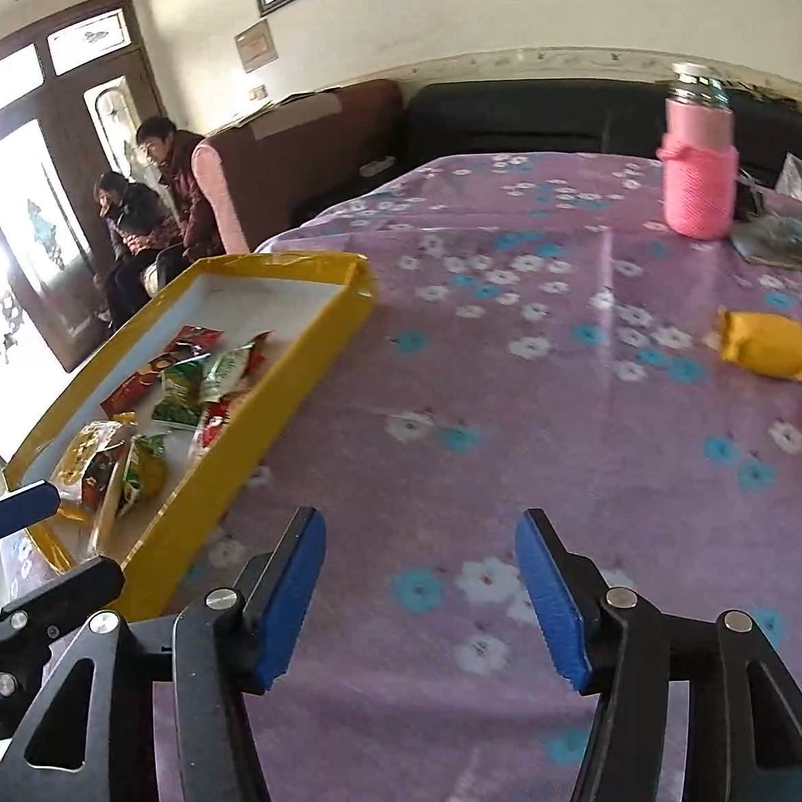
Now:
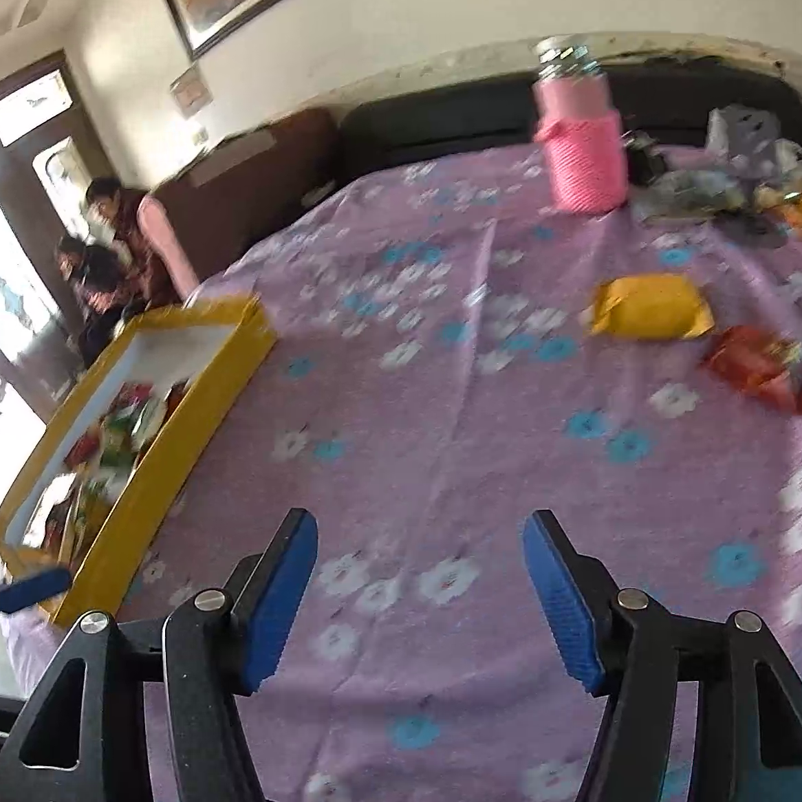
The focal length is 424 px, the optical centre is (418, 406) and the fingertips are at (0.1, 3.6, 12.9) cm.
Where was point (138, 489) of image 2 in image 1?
[219, 454]
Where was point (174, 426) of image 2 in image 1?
[271, 385]
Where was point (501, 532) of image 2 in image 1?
[653, 547]
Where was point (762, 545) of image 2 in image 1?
out of view
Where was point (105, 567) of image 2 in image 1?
[168, 544]
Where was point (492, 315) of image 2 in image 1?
[621, 324]
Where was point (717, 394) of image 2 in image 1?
out of view
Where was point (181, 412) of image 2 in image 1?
[281, 371]
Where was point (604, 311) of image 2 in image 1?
[730, 341]
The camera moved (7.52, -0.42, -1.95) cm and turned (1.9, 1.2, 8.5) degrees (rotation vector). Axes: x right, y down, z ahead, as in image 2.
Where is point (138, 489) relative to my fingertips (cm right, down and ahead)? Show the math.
Same point in image 1: (219, 454)
Lens distortion: too large to triangulate
Estimated depth ≈ 22.8 cm
Right of the camera ≈ -18.2 cm
Down from the camera ≈ 5.4 cm
Offset = (right, down, depth) − fingertips = (-18.2, 5.4, 22.8) − (0.1, 3.6, 12.9) = (-18.3, 1.8, 9.9) cm
Between the fingers? no
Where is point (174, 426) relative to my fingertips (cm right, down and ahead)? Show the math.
Same point in image 1: (271, 385)
Lens distortion: too large to triangulate
Estimated depth ≈ 25.8 cm
Right of the camera ≈ -16.9 cm
Down from the camera ≈ 1.3 cm
Offset = (right, down, depth) − fingertips = (-16.9, 1.3, 25.8) − (0.1, 3.6, 12.9) = (-17.0, -2.3, 12.9) cm
Between the fingers? no
